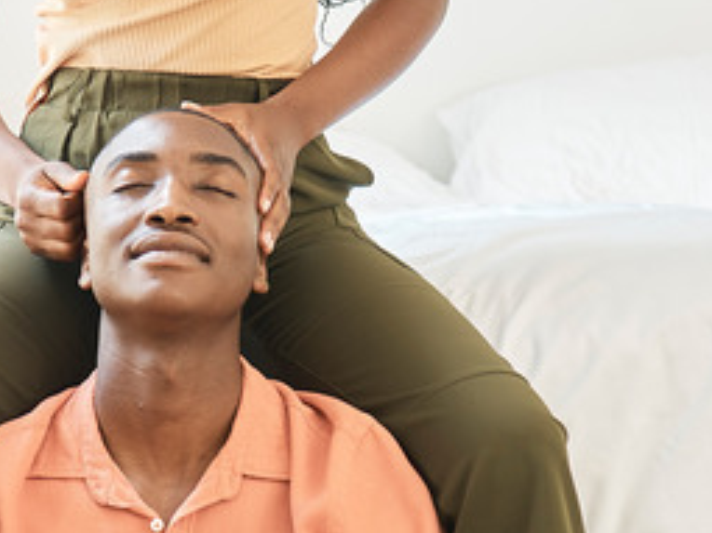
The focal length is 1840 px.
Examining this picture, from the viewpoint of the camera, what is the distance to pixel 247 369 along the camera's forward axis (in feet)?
5.10

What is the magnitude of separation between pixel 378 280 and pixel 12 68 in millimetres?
2022

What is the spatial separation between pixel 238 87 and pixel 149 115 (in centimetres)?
19

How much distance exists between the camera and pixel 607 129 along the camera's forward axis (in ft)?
11.0

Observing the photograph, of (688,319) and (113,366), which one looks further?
(688,319)

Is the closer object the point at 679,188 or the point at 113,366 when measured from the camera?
the point at 113,366

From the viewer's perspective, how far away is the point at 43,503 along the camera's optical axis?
149 centimetres

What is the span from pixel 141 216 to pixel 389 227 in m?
0.70

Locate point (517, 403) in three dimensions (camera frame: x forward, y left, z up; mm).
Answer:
(1487, -129, -109)

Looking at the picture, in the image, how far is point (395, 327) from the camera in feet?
5.16

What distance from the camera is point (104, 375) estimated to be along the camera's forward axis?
1.51m

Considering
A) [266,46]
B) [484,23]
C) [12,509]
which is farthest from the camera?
[484,23]

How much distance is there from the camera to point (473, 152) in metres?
3.41

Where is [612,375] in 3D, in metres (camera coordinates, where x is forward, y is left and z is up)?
(1.80, -0.25, -0.10)

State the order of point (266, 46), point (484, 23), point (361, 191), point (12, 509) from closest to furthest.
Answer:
point (12, 509) < point (266, 46) < point (361, 191) < point (484, 23)

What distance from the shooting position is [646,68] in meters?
3.50

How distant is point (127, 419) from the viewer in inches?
59.5

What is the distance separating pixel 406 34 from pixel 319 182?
0.18 metres

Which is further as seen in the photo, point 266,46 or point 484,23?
point 484,23

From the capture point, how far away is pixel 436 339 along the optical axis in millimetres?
1560

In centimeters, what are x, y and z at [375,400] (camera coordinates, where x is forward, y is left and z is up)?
(156, -2, -11)

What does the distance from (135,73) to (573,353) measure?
19.8 inches

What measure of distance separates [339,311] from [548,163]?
177 cm
